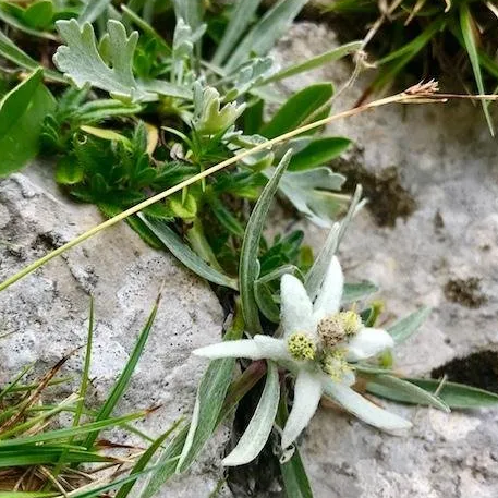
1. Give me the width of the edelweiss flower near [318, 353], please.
0.04 meters
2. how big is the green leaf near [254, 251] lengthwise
0.04 meters
